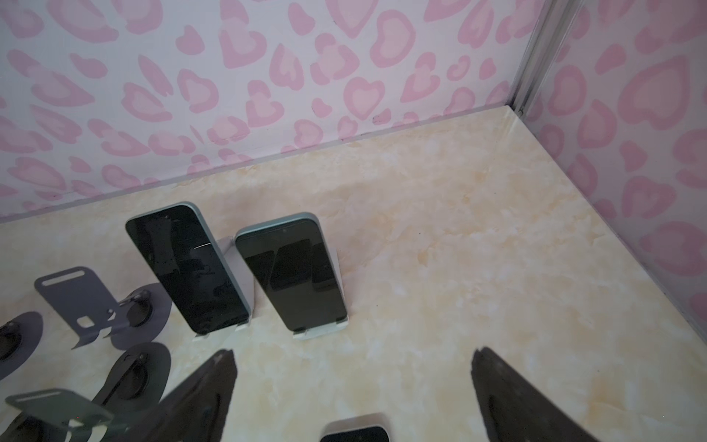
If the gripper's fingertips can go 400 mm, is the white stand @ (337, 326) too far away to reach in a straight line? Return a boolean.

false

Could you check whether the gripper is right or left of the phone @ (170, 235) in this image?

right

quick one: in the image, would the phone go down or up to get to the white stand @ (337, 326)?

down

